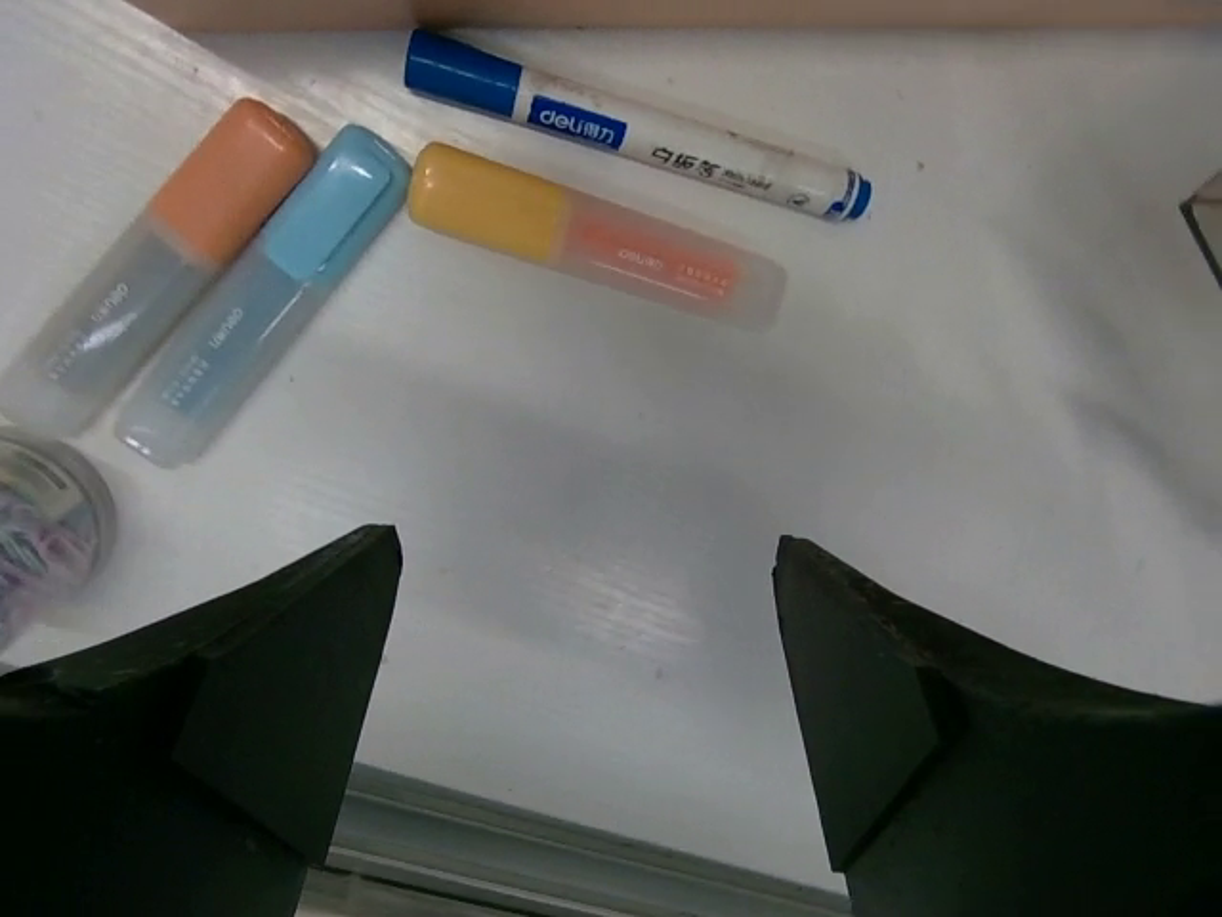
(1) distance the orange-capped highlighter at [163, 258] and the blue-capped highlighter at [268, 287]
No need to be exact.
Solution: ~28 mm
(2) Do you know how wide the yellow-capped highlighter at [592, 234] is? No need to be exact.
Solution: ~23 mm
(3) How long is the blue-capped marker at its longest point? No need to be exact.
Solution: ~143 mm
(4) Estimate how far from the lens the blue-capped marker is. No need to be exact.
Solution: ~217 mm
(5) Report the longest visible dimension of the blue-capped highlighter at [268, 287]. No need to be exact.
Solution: ~121 mm
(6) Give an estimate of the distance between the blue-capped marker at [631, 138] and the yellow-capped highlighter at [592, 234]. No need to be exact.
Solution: ~29 mm
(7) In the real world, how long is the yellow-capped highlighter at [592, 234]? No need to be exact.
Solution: ~119 mm
